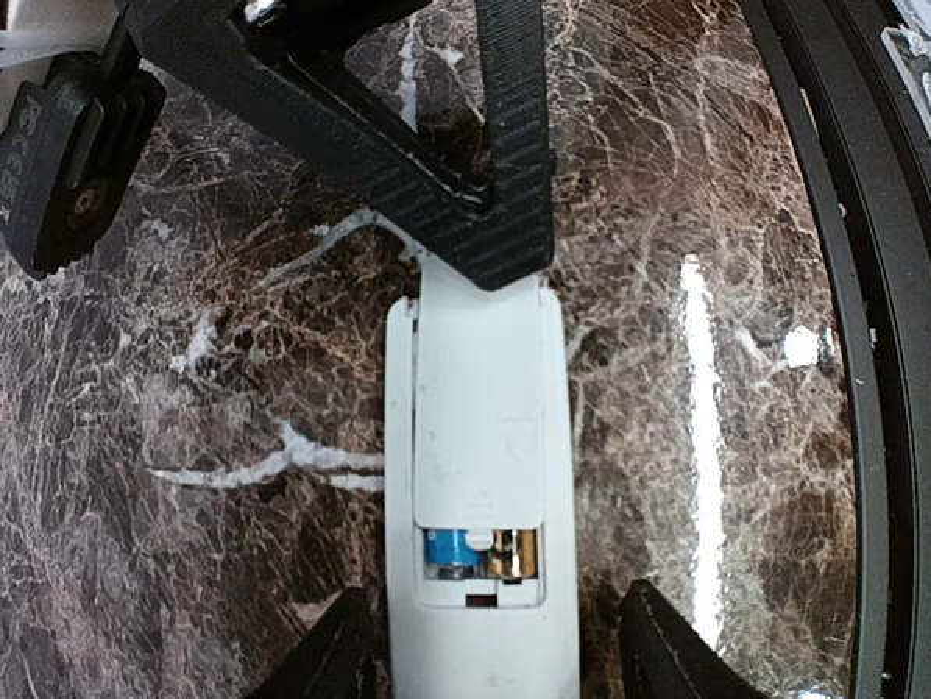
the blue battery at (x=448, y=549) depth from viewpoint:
9 cm.
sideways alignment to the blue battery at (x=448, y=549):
Left by 1 cm.
